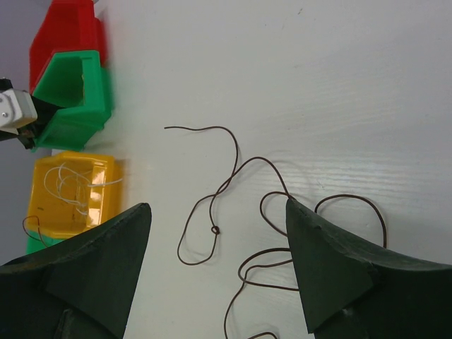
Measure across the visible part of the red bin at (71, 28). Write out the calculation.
Actual size ~ 15.1 cm
Edge pixels: (30, 46), (106, 46)
Size in the image = 106 - 30 = 76 px
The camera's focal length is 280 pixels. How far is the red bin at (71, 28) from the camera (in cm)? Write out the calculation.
Distance = focal length * actual size / size in the image = 280 * 15.1 / 76 = 55.6 cm
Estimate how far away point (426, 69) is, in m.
0.18
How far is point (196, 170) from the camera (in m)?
0.32
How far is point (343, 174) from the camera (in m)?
0.21
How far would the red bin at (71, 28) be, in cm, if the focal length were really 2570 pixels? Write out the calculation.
Distance = focal length * actual size / size in the image = 2570 * 15.1 / 76 = 510.6 cm
